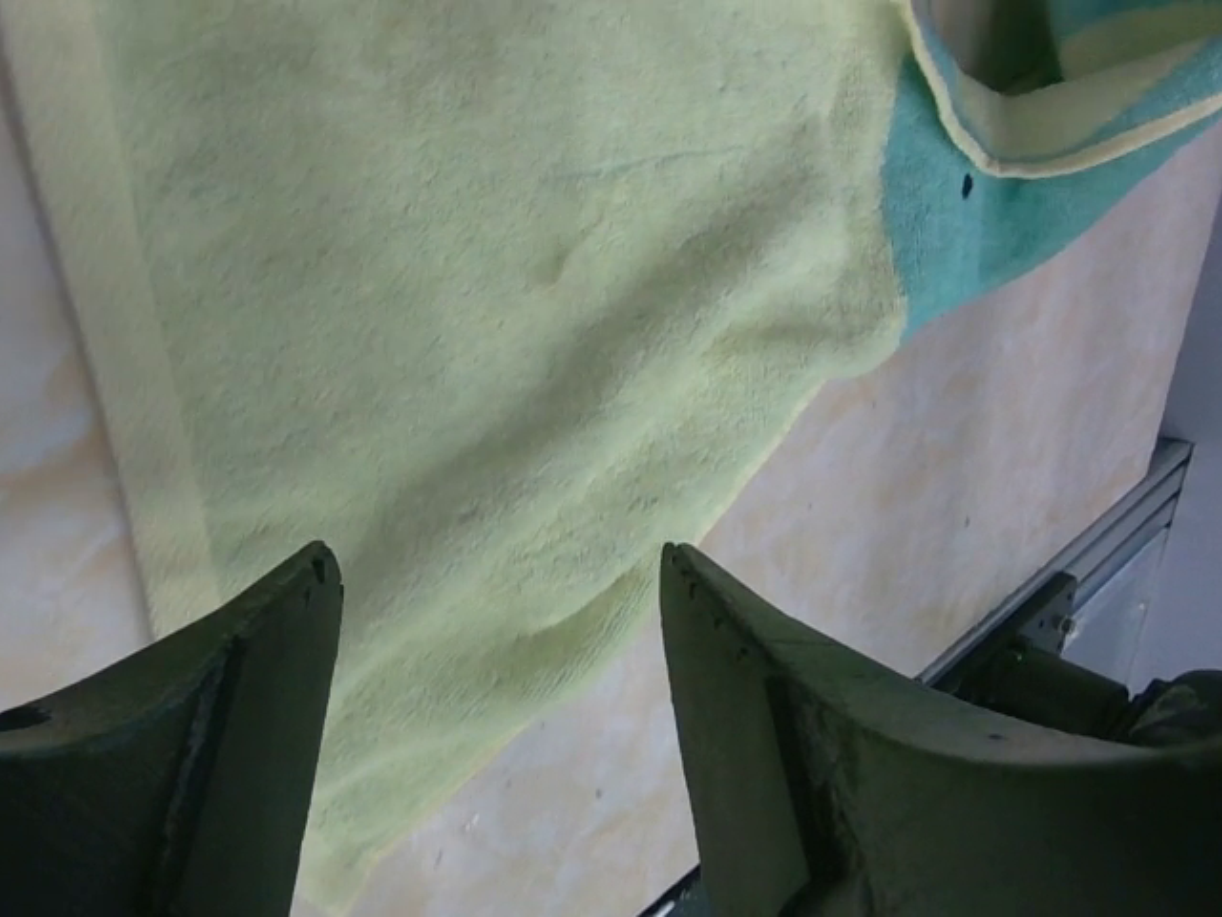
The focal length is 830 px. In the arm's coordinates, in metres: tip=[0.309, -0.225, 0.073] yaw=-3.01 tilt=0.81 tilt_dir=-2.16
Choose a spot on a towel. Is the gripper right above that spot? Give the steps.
Towel: at (493, 243)
Spot straight below the gripper: (354, 479)
Offset right in the image ≈ 0.039 m
Offset up in the image ≈ 0.053 m
Image right, in the arm's axes = (cos(yaw), sin(yaw)) = (cos(-3.01), sin(-3.01)) = (-0.991, -0.131)
Image up, in the arm's axes = (-sin(yaw), cos(yaw)) = (0.131, -0.991)
Move = offset right * image right + offset up * image up = 0.039 * (-0.991, -0.131) + 0.053 * (0.131, -0.991) = (-0.032, -0.058) m
New position = tip + move = (0.309, -0.225) + (-0.032, -0.058) = (0.277, -0.283) m
Length of the move = sqrt((-0.032)^2 + (-0.058)^2) = 0.066 m
Lined up (within 0.02 m)? 0.066 >= 0.02, so no
